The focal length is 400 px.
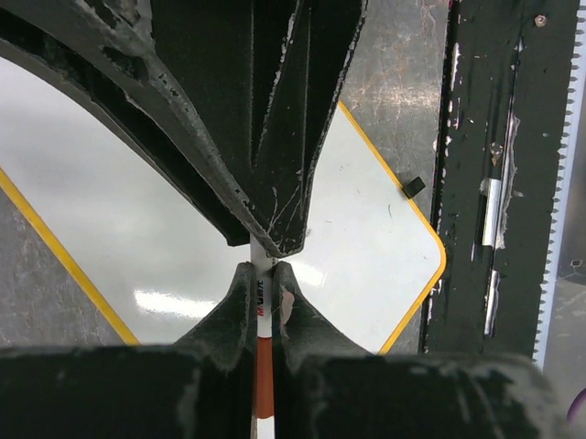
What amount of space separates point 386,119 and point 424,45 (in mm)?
80

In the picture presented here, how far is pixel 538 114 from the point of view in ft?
1.335

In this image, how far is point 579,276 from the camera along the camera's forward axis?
0.428 meters

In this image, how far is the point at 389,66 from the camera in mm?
405

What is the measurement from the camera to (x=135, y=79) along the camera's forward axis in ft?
0.239

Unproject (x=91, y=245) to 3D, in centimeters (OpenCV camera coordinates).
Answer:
(-12.3, 1.6, 23.3)

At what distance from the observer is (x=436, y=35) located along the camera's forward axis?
401 millimetres

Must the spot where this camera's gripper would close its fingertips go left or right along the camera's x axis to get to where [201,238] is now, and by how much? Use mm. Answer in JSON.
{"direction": "left", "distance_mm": 53}

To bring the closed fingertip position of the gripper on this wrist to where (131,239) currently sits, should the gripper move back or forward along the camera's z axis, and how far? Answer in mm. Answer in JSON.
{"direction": "forward", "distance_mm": 98}

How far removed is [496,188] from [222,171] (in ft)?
1.292

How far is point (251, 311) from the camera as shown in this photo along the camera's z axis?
9.7 cm

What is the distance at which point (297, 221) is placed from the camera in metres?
0.125

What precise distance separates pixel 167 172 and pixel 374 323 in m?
0.260

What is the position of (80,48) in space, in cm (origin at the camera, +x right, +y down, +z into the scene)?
(-3.8, -3.0, 6.8)

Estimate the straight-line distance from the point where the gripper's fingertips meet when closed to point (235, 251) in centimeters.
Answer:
13.7

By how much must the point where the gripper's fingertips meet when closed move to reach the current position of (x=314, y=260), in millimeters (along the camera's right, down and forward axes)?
(27, 13, 167)

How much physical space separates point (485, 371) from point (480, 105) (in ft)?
1.415

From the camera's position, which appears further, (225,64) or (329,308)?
(329,308)

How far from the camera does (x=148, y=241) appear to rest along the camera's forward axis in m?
0.252

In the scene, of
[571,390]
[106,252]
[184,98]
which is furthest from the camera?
[571,390]

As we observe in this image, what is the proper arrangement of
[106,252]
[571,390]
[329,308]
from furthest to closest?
[571,390]
[329,308]
[106,252]

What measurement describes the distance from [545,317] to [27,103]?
0.509m

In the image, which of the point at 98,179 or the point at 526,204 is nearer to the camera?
the point at 98,179

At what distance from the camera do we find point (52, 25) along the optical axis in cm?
6.3

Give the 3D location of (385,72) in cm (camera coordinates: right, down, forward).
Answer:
(9.2, -14.9, 40.6)

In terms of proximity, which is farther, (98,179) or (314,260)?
(314,260)
